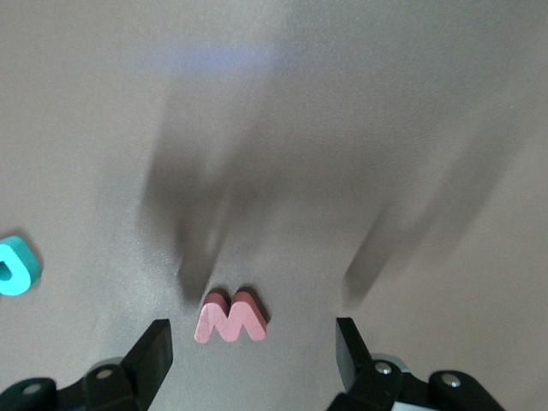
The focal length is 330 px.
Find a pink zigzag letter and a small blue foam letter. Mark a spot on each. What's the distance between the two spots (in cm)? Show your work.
Pink zigzag letter: at (244, 312), depth ≈ 15.8 cm
Small blue foam letter: at (20, 265), depth ≈ 14.7 cm
Difference across the image ≈ 10.2 cm
Depth difference = 15.8 − 14.7 = 1.1 cm
Total distance = √(difference across the image² + depth difference²) = √(10.2² + 1.1²) = 10.3 cm
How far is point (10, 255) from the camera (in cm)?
14.5
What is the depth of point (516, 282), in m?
0.166
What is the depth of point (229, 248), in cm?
15.6
